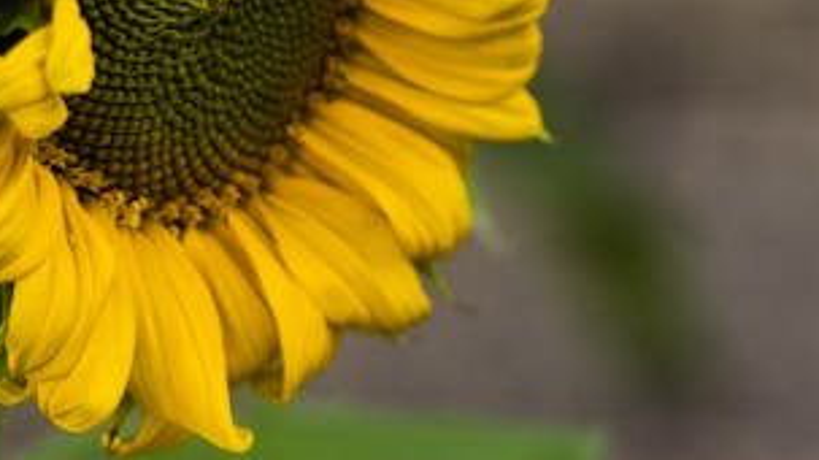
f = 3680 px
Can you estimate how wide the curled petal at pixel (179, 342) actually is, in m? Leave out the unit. 0.014
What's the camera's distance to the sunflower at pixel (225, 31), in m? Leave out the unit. 0.669
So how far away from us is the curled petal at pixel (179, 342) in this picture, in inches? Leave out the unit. 24.4
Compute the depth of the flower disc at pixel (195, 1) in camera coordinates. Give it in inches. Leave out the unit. 25.7
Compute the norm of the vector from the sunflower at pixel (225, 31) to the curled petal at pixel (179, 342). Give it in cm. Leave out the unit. 7.2
